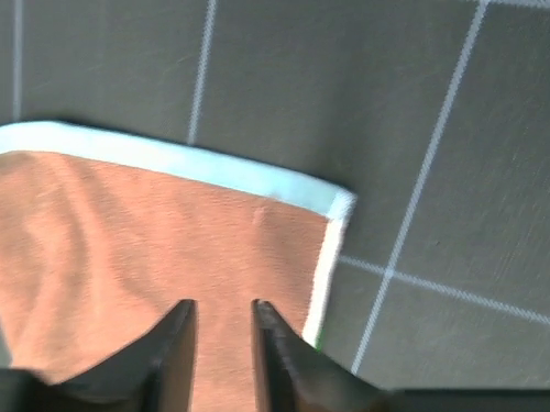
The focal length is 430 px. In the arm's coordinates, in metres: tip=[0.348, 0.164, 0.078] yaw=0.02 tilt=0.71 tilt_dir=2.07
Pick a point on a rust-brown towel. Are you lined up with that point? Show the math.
Rust-brown towel: at (92, 242)
Where the gripper would land if lowered vertically: (273, 266)
Error right in the picture ≈ -0.098 m
Error up in the picture ≈ 0.005 m
Picture right, in the arm's axes = (cos(yaw), sin(yaw)) = (cos(0.02), sin(0.02)) = (1.000, 0.020)
Picture up, in the arm's axes = (-sin(yaw), cos(yaw)) = (-0.020, 1.000)
Move = error right · picture right + error up · picture up = -0.098 · (1.000, 0.020) + 0.005 · (-0.020, 1.000) = (-0.098, 0.003) m
Goal = tip + move = (0.348, 0.164) + (-0.098, 0.003) = (0.250, 0.167) m
Distance to move = √((-0.098)² + 0.003²) = 0.098 m
Lined up (within 0.02 m)? 0.098 ≥ 0.02, so no
